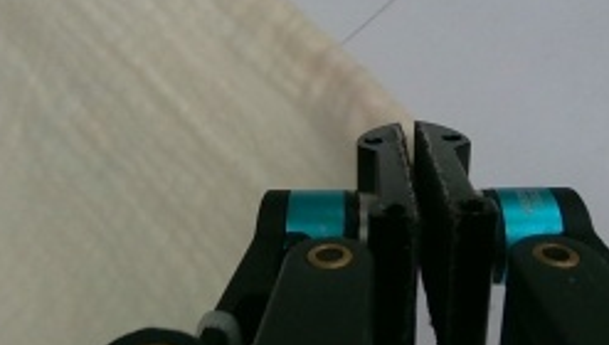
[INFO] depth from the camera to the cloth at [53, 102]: 0.19 metres
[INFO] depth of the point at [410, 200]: 0.08 metres
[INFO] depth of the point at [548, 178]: 0.16 metres
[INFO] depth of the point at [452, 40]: 0.19 metres
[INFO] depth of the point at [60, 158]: 0.18 metres
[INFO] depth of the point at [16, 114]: 0.19 metres
